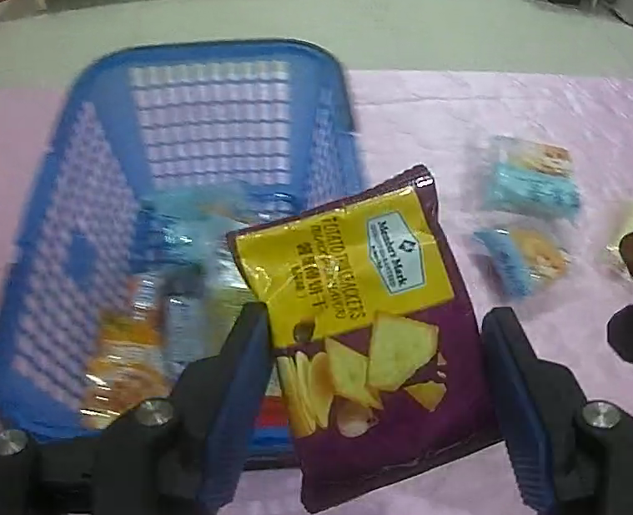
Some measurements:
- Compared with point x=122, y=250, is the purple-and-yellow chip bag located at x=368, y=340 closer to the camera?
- yes
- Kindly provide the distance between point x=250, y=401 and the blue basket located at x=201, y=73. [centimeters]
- 26.5 cm
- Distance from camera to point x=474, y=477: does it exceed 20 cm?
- yes
